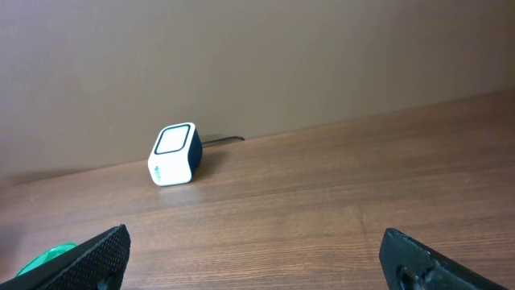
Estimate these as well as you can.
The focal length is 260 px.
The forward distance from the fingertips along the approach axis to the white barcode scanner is 38.6 centimetres.
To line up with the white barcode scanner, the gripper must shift left.
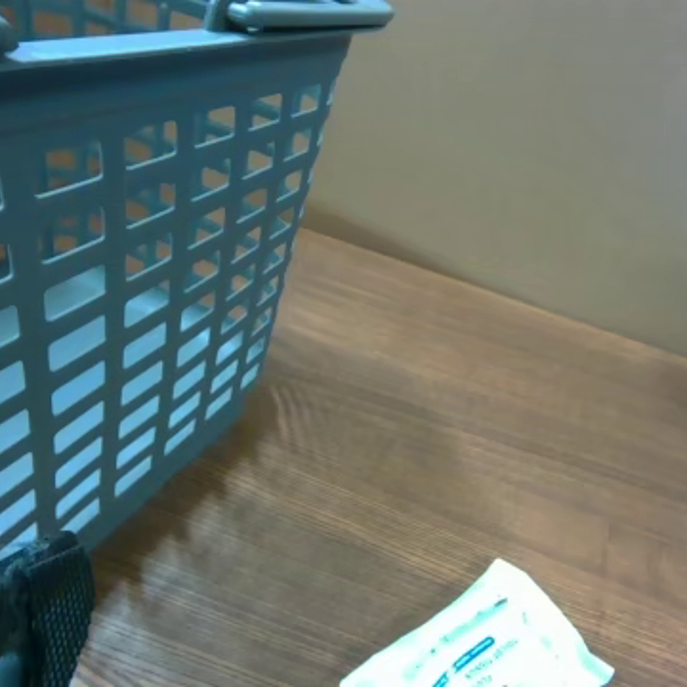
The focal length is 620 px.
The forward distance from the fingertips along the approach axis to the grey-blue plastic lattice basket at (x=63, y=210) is 11.9 centimetres.
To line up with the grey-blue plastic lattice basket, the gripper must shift left.
